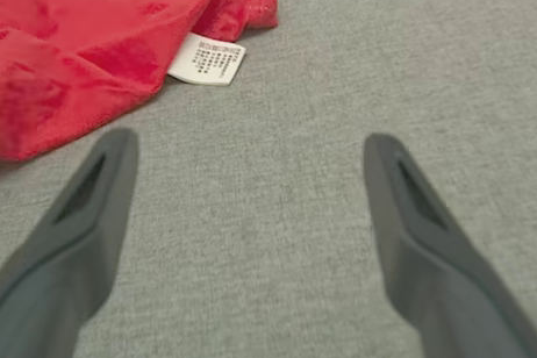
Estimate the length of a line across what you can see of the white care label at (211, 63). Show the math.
Real span ≈ 3.0 cm
Endpoints: (176, 54), (238, 70)
Span in pixels = √((238 - 176)² + (70 - 54)²) = 64 px
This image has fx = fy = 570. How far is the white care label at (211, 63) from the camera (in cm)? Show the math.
Depth = focal length · real span / span in pixels = 570 · 3.0 / 64 = 26.7 cm
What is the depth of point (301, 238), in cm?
18.1
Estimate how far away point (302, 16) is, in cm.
28.5
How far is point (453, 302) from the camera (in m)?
0.072
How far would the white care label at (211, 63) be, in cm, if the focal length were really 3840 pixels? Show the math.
Depth = focal length · real span / span in pixels = 3840 · 3.0 / 64 = 180.0 cm
